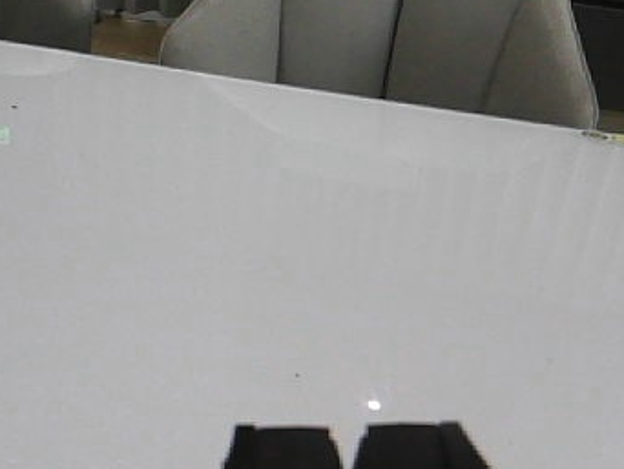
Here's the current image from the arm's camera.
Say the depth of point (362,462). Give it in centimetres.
10.1 cm
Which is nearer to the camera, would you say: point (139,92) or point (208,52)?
point (139,92)
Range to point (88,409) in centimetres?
40.7 cm
